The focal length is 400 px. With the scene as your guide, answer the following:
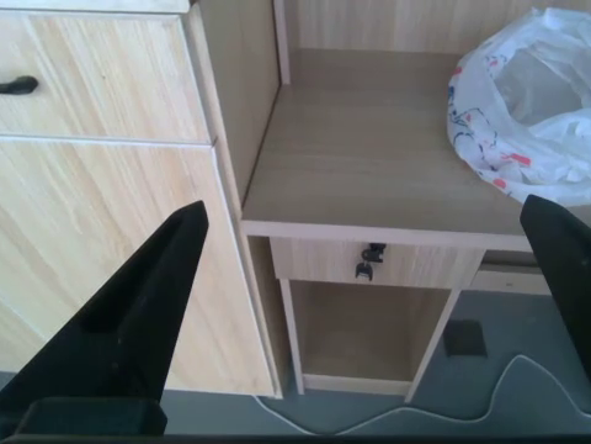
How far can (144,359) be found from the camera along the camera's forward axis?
0.302 feet

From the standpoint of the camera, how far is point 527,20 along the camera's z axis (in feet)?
1.88

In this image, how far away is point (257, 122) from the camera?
57.0 cm

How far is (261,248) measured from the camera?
610 millimetres

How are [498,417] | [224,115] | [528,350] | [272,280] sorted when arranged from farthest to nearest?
[528,350] > [498,417] > [272,280] > [224,115]

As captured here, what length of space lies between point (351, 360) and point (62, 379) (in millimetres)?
928

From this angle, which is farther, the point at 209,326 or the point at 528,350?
the point at 528,350

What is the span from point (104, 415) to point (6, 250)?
66.3 cm

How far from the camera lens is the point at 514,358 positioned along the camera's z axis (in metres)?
1.01

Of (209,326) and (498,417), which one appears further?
(498,417)

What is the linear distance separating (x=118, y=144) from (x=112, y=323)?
15.43 inches

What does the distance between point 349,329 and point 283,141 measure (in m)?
0.56

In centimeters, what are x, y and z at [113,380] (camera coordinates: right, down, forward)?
(-3.4, 3.0, 7.9)

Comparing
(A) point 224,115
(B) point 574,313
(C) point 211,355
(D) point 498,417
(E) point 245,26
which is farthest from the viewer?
(D) point 498,417

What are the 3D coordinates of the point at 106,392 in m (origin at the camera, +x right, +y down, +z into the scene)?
(-0.035, 0.032, 0.077)

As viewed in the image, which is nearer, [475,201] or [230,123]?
[230,123]

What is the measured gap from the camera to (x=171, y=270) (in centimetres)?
10.8

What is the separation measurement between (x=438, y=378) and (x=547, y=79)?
0.73m

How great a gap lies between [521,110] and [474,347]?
681mm

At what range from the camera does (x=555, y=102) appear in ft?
1.97

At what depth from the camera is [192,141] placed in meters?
0.42

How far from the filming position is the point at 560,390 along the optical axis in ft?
3.14

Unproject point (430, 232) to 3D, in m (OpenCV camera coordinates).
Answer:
(0.162, 0.014, 0.477)
